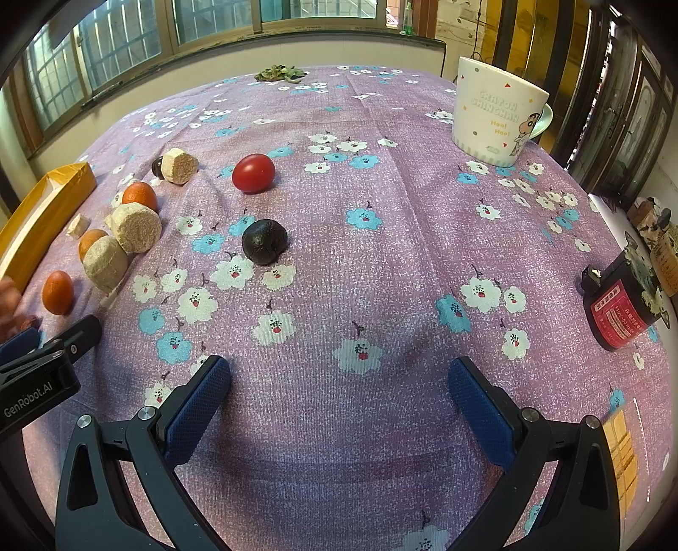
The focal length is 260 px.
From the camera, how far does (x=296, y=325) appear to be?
122 millimetres

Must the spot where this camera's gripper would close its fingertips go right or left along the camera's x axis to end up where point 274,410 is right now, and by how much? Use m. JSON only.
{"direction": "left", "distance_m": 0.027}

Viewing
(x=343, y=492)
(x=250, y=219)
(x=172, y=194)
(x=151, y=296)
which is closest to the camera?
(x=343, y=492)

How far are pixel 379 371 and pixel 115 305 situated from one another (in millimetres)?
166

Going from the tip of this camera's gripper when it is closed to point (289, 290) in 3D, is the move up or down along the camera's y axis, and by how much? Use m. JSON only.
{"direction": "up", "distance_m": 0.032}

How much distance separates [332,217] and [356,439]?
127mm

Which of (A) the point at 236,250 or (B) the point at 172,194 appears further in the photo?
(B) the point at 172,194

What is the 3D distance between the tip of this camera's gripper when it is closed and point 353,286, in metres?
0.036

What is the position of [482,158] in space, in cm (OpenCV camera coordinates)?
(14.9, -12.8, 21.5)

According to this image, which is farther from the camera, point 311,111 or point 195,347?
point 311,111

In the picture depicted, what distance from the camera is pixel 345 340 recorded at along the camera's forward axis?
0.386 ft

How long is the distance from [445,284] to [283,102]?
0.343 meters

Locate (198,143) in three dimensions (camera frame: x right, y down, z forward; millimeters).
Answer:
(-161, -162, 239)

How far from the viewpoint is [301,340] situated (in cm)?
11.8

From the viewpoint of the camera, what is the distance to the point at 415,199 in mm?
174

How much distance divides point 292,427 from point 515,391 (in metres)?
0.107

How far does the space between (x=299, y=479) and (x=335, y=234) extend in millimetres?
131

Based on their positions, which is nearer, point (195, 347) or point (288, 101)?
point (195, 347)

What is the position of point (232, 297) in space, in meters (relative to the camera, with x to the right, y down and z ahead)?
(-0.056, 0.008, 0.131)

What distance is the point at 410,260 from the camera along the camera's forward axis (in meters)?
0.143

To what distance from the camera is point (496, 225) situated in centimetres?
16.1

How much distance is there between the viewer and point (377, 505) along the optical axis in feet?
0.241

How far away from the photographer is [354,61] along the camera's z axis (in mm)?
891

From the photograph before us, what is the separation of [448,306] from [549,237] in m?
0.129

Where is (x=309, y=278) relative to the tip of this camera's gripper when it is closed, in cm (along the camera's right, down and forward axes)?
(-1.6, -3.9, 0.8)

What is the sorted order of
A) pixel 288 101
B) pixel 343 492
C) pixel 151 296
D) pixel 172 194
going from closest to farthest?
pixel 343 492 → pixel 151 296 → pixel 172 194 → pixel 288 101

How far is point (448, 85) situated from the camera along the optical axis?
406 mm
